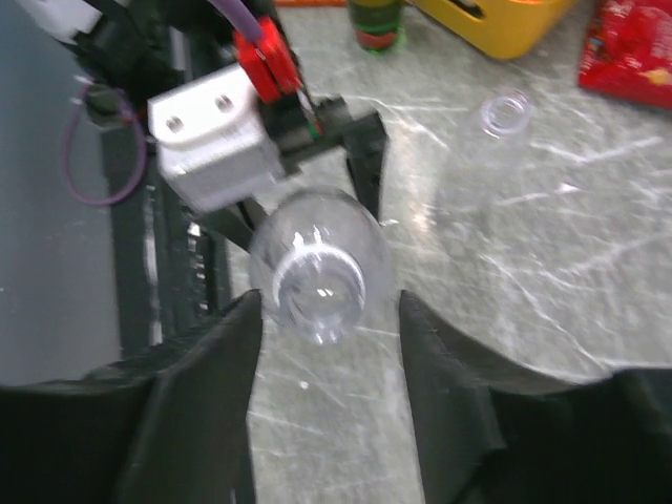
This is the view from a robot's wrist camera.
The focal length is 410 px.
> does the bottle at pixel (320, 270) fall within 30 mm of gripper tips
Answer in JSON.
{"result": true}
